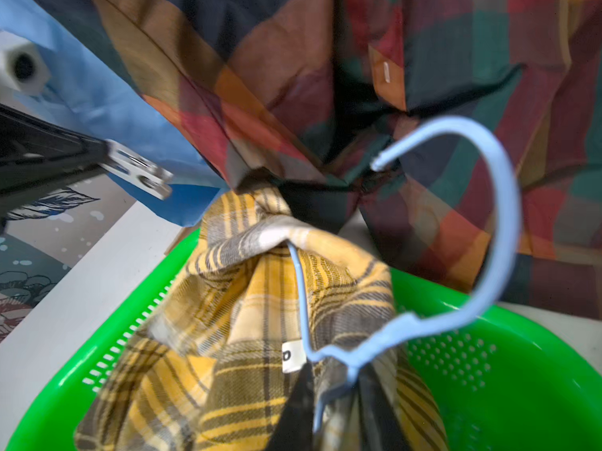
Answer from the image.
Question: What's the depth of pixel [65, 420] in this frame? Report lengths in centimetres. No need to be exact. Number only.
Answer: 26

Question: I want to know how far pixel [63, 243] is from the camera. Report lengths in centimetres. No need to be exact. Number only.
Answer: 64

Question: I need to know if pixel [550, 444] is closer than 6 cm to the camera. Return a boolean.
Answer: false

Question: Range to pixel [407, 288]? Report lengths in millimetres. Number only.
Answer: 181

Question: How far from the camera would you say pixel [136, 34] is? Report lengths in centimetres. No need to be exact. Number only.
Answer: 18

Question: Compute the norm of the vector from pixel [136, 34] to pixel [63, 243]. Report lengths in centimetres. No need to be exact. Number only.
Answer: 63

